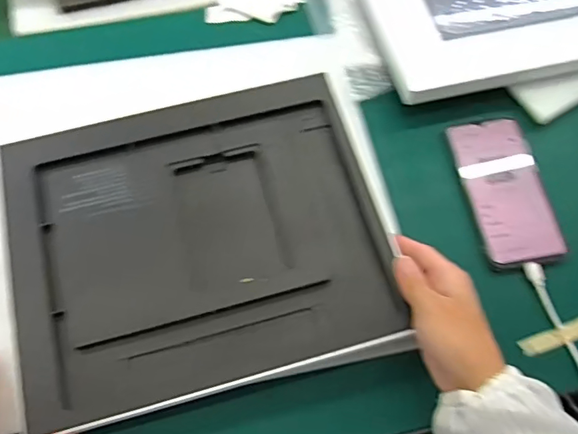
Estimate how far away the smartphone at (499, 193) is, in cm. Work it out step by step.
Edges: (487, 120), (539, 263)
True size across the view ~ 13.9 cm
Size in the image = sqrt((539 - 487)**2 + (263 - 120)**2) = 152 px
Focal length ~ 520 px
Depth = focal length * true size / size in the image = 520 * 13.9 / 152 = 47.6 cm
